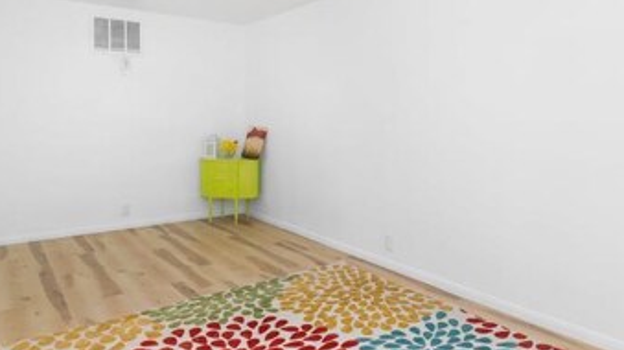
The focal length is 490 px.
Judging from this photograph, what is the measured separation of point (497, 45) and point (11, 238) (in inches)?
187

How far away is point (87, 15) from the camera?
520 centimetres

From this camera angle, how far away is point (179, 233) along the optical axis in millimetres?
5448

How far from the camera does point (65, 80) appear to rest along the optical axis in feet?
17.0

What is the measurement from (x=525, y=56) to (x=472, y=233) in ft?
4.07

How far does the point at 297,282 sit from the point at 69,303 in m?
1.52

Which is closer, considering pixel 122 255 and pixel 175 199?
pixel 122 255

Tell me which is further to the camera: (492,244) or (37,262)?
(37,262)

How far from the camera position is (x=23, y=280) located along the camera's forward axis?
4.07m

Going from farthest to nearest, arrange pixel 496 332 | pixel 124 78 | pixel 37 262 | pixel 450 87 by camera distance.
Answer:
pixel 124 78 → pixel 37 262 → pixel 450 87 → pixel 496 332

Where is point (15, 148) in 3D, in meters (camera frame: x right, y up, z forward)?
(-2.79, 0.29, 5.05)

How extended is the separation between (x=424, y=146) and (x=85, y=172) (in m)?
3.62

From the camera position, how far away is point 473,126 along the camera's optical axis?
3251 millimetres

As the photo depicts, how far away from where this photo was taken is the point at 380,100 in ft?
13.3

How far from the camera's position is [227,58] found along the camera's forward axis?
6.07 m

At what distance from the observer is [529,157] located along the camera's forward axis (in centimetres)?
292

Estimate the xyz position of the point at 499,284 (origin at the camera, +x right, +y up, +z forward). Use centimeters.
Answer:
(124, -71, 319)

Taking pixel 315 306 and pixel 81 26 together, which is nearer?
pixel 315 306

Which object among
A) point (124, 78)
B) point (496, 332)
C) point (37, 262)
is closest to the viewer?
point (496, 332)

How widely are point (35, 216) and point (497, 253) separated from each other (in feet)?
14.4

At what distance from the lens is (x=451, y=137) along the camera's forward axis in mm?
3427

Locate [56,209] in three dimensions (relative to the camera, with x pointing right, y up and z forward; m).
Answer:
(-2.52, -0.31, 5.30)

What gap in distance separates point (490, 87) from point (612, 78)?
2.58 feet
